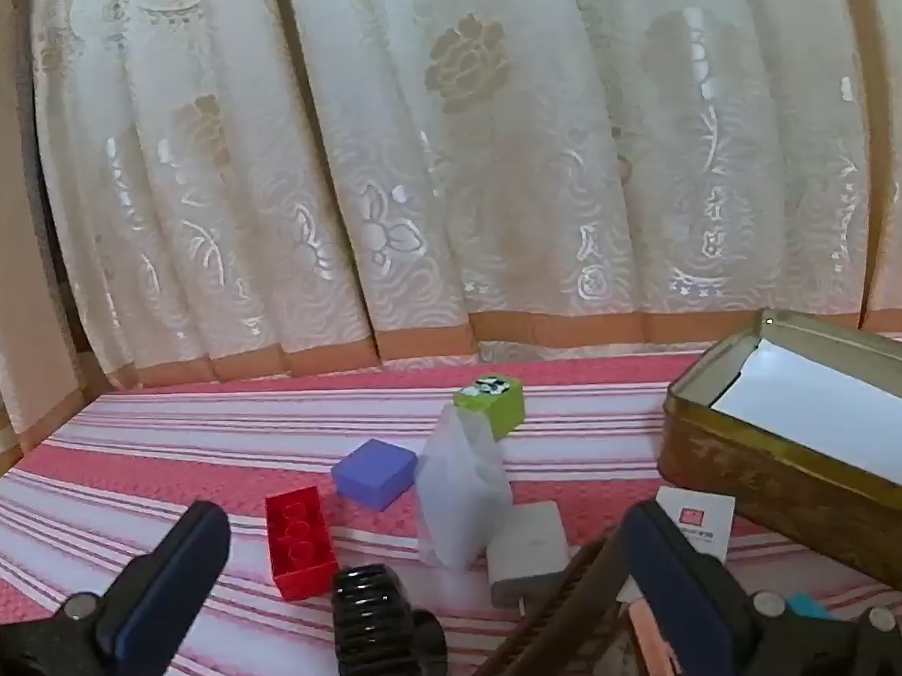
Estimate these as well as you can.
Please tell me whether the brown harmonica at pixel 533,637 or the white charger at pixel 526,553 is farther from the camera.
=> the white charger
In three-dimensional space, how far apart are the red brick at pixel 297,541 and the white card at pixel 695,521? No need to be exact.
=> 19 cm
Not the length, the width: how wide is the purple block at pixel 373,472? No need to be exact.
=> 5 cm
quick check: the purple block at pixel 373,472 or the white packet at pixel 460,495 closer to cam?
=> the white packet
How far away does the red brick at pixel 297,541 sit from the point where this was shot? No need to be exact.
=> 22 cm
